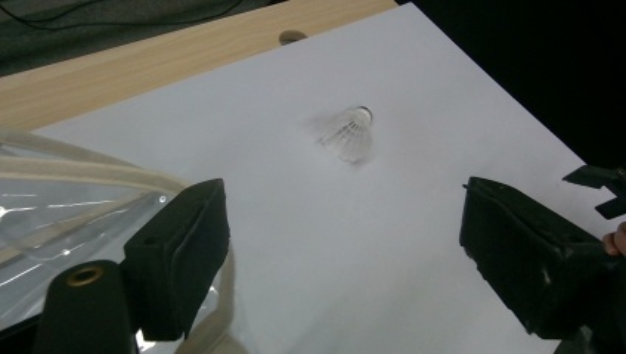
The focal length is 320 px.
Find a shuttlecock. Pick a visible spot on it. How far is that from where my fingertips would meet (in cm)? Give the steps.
Where the fingertips would meet: pixel (340, 198), depth ≈ 11.4 cm
Shuttlecock: pixel (349, 133), depth ≈ 41.4 cm
Forward = object depth − fingertip depth = 41.4 − 11.4 = 30.0 cm
Right of the fingertips ≈ 3.6 cm
Down from the fingertips ≈ -6.4 cm
Distance = √(forward² + right² + down²) = √(30.0² + 3.6² + (-6.4)²) = 30.9 cm
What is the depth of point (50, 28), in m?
1.18
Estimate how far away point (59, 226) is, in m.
0.29
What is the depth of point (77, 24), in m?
1.21
